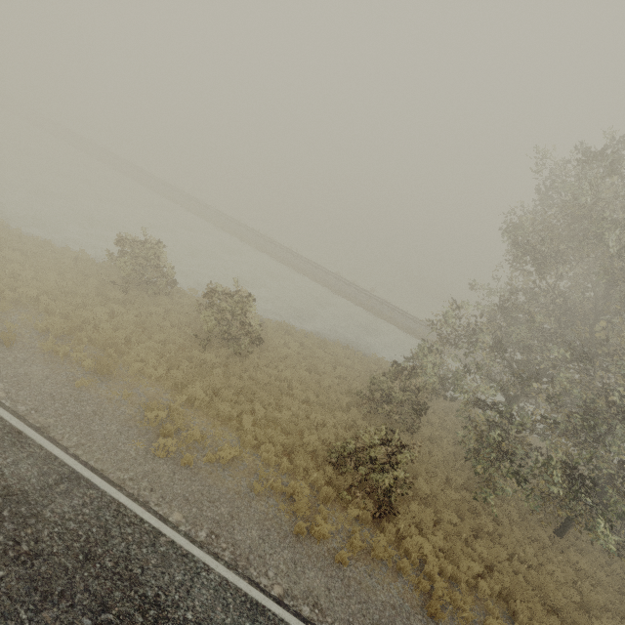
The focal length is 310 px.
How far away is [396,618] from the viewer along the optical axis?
7.94 meters

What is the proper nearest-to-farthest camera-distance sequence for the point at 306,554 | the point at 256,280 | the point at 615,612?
1. the point at 306,554
2. the point at 615,612
3. the point at 256,280

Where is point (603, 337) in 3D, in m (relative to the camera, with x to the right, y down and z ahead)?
(9.66, 0.83, 10.39)

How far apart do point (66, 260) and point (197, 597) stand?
15834 mm

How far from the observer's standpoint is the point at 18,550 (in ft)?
19.3

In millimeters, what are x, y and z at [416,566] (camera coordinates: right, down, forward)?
(3073, 7517, 9234)

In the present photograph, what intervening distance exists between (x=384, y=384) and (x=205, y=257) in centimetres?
1890

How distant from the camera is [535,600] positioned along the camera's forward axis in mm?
9836

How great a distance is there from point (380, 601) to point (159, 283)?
49.4ft

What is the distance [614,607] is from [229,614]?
1461 centimetres

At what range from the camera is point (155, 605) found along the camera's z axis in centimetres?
605

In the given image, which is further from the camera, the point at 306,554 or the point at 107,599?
the point at 306,554

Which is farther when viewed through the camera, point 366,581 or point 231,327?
point 231,327

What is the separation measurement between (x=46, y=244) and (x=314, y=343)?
1538 centimetres

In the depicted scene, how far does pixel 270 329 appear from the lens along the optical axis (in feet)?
59.7

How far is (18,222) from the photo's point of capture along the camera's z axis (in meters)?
17.8

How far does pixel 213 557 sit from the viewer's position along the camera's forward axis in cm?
726

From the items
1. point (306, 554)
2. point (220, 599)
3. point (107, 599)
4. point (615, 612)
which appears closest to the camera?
point (107, 599)

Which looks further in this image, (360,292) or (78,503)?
(360,292)

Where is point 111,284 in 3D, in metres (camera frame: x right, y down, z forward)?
(-9.97, -1.38, 15.53)
